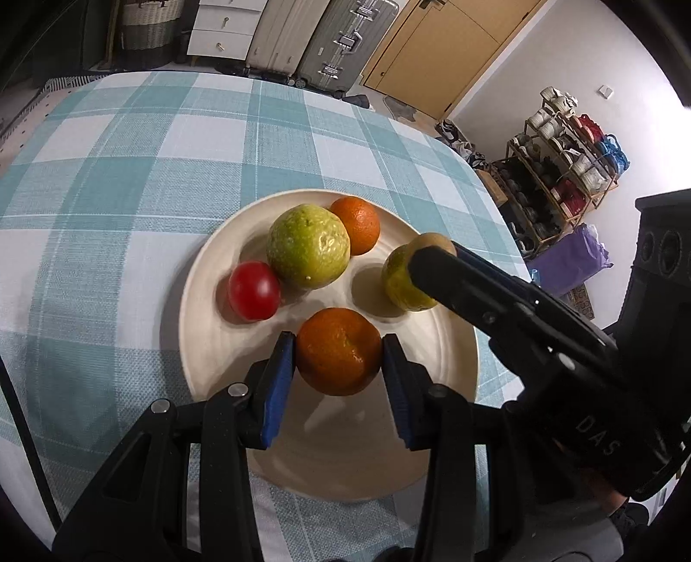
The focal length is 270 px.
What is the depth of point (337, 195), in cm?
18.7
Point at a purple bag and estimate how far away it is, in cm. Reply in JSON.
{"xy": [567, 260], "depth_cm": 104.9}
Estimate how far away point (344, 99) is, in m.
1.333
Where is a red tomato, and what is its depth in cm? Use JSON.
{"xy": [253, 283], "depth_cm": 12.4}
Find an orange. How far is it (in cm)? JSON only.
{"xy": [339, 346], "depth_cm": 10.5}
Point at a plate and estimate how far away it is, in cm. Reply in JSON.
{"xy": [337, 447], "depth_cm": 12.6}
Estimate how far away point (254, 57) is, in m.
1.041
